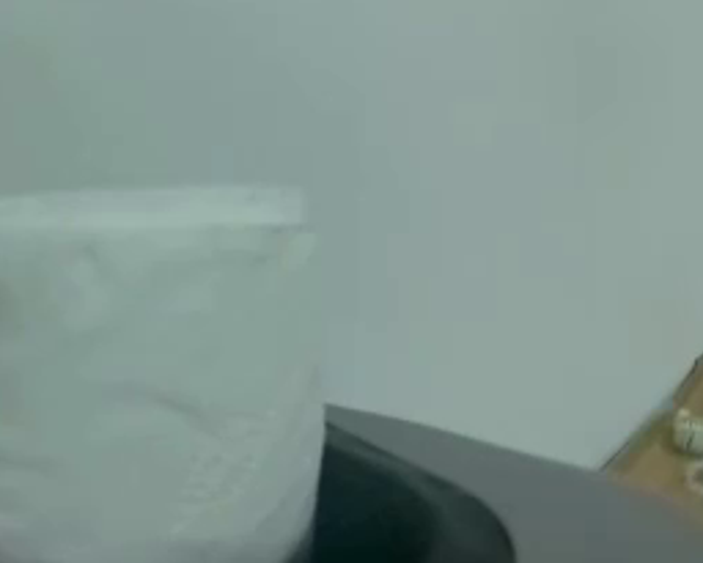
### Estimate the distance that separates the surface at (289, 185) and the surface at (454, 303). In mm, please. Answer in JSON.
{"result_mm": 196}

### Are the camera and the surface at (501, 152) separated by more than 200 mm? Answer in JSON.
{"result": true}

### The surface at (122, 490) or the surface at (481, 314): which one is nearer the camera? Answer in JSON.
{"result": "surface at (122, 490)"}

### Depth ordering question: the surface at (380, 314) in front of the surface at (289, 185) relative to the camera? Answer in JSON.
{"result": false}

### Along the viewing direction, how far away is the surface at (303, 48), in mm? Answer in JSON.
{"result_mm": 280}

### Find out if the surface at (454, 303) is farther than 830 mm from the camera
Answer in JSON.
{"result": false}

